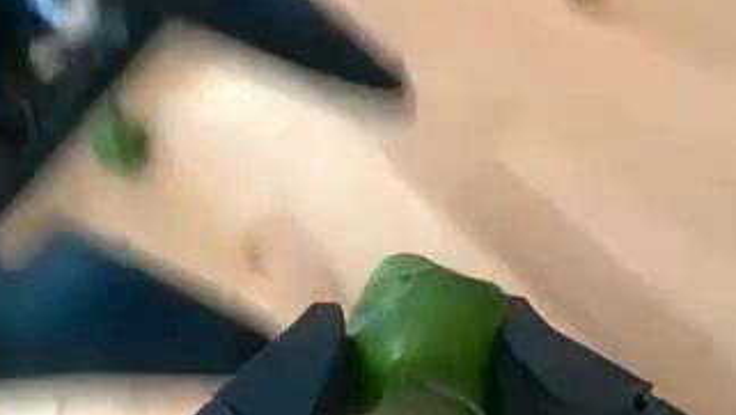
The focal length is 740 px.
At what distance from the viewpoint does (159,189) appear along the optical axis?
0.411 metres

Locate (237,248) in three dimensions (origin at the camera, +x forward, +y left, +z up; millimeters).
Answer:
(346, 61, -19)

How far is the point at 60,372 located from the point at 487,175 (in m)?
0.177

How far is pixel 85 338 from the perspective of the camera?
0.482ft

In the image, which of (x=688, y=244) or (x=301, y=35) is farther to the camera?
(x=688, y=244)

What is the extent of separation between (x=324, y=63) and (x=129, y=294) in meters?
0.077

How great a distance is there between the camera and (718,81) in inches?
9.39

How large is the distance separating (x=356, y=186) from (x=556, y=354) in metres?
0.236

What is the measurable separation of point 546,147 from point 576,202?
2.7 cm

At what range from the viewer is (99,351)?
5.68 inches

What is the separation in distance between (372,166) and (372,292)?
218mm

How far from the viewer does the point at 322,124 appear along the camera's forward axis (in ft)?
1.150

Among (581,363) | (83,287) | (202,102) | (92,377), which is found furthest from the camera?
(202,102)

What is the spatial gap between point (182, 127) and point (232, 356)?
29.8cm

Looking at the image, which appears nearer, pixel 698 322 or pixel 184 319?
pixel 184 319

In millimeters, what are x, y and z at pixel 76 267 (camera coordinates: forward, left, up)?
(167, 66, -14)

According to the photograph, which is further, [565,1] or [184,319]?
[565,1]

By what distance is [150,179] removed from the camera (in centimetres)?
42.0

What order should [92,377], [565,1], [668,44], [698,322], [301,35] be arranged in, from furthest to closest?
[565,1] → [668,44] → [698,322] → [92,377] → [301,35]

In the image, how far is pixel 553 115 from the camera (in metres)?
0.271

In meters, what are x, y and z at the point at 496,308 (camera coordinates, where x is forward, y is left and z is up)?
(0.097, -0.017, -0.013)

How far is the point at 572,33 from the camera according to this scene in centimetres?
28.5

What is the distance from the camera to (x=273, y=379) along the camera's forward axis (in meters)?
0.077
